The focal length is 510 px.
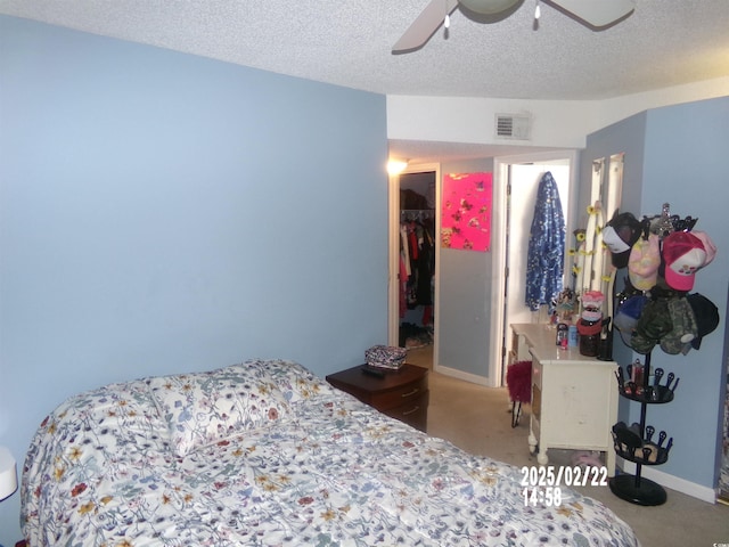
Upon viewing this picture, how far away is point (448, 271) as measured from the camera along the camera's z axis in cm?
503

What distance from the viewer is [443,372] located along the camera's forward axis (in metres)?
5.18

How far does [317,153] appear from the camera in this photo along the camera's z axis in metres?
3.19

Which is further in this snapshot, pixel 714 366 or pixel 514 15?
pixel 714 366

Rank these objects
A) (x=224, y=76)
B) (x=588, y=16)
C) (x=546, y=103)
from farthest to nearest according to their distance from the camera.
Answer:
(x=546, y=103)
(x=224, y=76)
(x=588, y=16)

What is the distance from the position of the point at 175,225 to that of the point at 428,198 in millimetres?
4064

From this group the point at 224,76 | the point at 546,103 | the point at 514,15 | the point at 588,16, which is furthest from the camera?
the point at 546,103

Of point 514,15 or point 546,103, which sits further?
point 546,103

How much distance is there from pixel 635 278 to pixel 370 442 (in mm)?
1719

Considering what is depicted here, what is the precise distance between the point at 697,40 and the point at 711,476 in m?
2.38

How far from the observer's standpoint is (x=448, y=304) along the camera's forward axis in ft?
16.6

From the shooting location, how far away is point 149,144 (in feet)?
8.18

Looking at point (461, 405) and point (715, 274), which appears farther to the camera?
point (461, 405)

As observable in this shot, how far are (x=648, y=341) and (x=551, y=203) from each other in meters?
2.18

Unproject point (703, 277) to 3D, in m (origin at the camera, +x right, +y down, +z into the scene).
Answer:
(1.90, 0.02, 2.88)

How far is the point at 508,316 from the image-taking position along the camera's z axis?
4.82m

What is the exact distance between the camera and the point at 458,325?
500cm

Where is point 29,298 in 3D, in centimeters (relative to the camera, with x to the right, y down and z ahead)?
(-144, 11, 220)

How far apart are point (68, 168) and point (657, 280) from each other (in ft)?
9.77

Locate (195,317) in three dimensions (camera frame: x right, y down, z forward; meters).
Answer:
(-0.90, 0.23, 2.72)

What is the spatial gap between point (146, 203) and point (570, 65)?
241 cm

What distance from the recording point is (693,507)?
286cm

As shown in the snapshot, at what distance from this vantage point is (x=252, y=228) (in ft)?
9.57
